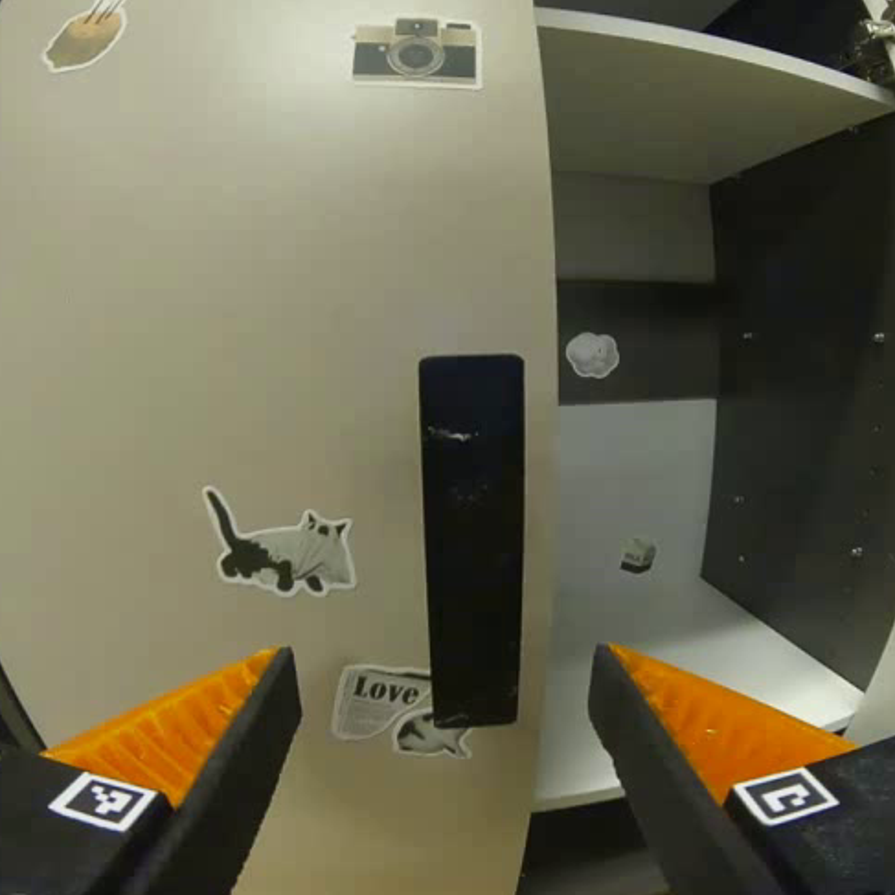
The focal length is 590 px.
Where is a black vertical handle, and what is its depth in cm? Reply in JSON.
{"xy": [471, 385], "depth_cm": 15.8}
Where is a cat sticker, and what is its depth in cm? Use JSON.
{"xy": [283, 559], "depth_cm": 19.4}
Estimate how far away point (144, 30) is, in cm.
16.7
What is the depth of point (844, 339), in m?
0.342
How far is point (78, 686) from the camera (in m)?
0.186
